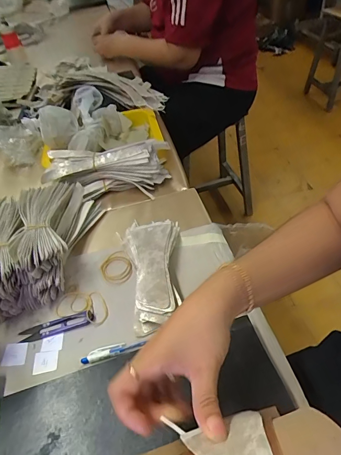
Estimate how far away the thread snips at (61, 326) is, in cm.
47.1
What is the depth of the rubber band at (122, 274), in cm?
54.0
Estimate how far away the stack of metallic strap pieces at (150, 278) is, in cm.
51.1
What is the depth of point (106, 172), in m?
0.637
